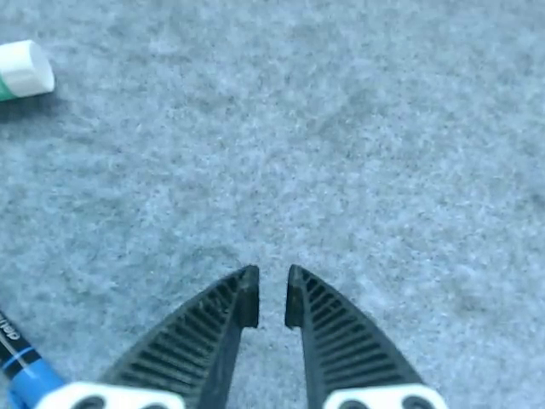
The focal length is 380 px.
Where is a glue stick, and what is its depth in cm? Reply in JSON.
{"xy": [20, 70], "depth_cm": 14.2}
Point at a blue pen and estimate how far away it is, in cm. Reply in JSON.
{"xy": [20, 375], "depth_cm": 12.5}
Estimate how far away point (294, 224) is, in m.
0.153
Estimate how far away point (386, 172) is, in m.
0.162
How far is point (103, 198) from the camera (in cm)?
15.0
